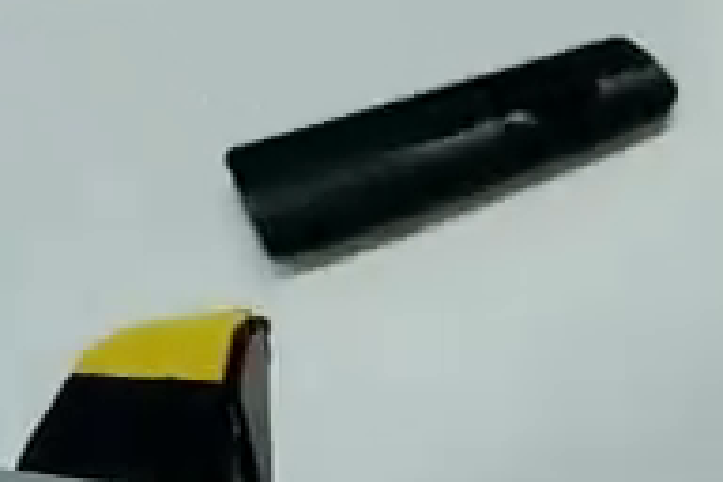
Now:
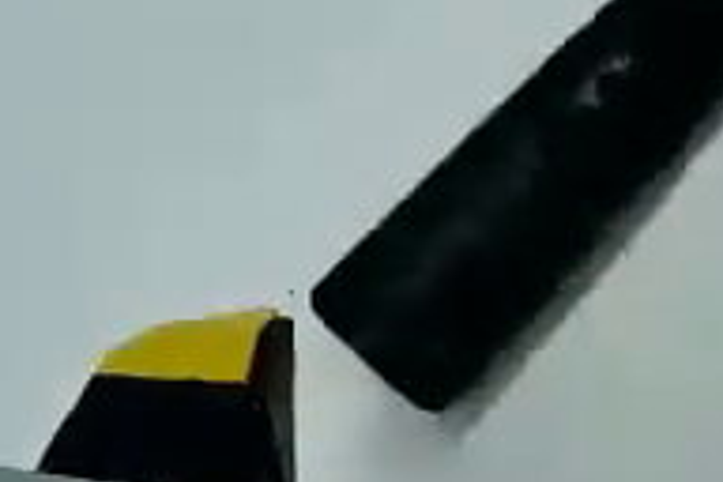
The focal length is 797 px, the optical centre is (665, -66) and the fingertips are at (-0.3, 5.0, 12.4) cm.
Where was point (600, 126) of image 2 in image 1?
[480, 150]
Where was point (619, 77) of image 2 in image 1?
[518, 127]
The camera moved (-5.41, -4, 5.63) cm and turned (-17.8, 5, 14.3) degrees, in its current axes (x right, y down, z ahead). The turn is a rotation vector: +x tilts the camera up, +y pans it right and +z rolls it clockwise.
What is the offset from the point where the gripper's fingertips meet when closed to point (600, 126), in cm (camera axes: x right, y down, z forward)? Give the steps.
Same point in image 1: (480, 150)
Lens distortion: small
With the camera's turn undone = (480, 150) rotated by (17.8, -5, -14.3) degrees = (443, -52)
Disparity in y = -52 - 126 = -178 px
Pixels from centre = -52 - (-66) = 14 px
Depth = (focal length * move down - pixels from centre * move ahead) / disparity = (797 * (-4) - 14 * 5.63) / (-178) = (-3188 - 78.82) / (-178) = -3266.82 / (-178) = 18.4 cm
Right of the camera = (x - centre x) * depth / focal length = (600 - 665) * 18.4 / 797 = -1.5 cm
Down from the camera = (y - centre y) * depth / focal length = (126 - (-66)) * 18.4 / 797 = 4.4 cm
From the fingertips = (right, down, depth) - fingertips = (-1.5, 4.4, 18.4) - (-0.3, 5.0, 12.4) = (-1.2, -0.6, 6.0) cm
If I closed now, would that point be between the fingertips? no
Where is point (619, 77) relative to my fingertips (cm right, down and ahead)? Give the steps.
Same point in image 1: (518, 127)
Lens distortion: small
With the camera's turn undone = (518, 127) rotated by (17.8, -5, -14.3) degrees = (472, -82)
Disparity in y = -82 - 77 = -159 px
Pixels from centre = -82 - (-66) = -16 px
Depth = (focal length * move down - pixels from centre * move ahead) / disparity = (797 * (-4) - (-16) * 5.63) / (-159) = (-3188 - (-90.08)) / (-159) = -3097.92 / (-159) = 19.5 cm
Right of the camera = (x - centre x) * depth / focal length = (619 - 665) * 19.5 / 797 = -1.1 cm
Down from the camera = (y - centre y) * depth / focal length = (77 - (-66)) * 19.5 / 797 = 3.5 cm
From the fingertips = (right, down, depth) - fingertips = (-1.1, 3.5, 19.5) - (-0.3, 5.0, 12.4) = (-0.8, -1.5, 7.1) cm
If I closed now, would that point be between the fingertips? no
